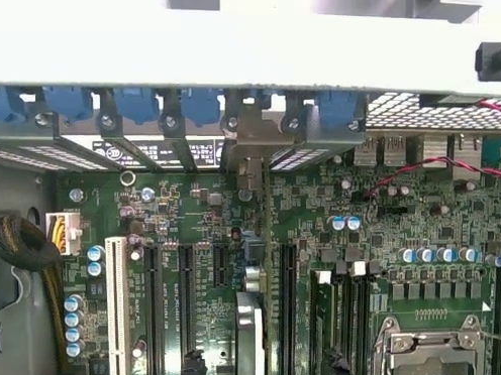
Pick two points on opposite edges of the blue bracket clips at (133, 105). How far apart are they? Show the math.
Real size ~ 1.3 cm
Endpoints: (116, 105), (159, 105)
Apparent size = 159 - 116 = 43 px
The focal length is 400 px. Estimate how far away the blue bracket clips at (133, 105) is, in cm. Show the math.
Depth = focal length * real size / apparent size = 400 * 1.3 / 43 = 12.1 cm
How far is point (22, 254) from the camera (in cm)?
17.5
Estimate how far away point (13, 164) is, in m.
0.187
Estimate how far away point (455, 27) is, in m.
0.093
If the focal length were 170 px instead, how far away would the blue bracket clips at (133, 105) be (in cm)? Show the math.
Depth = focal length * real size / apparent size = 170 * 1.3 / 43 = 5.1 cm
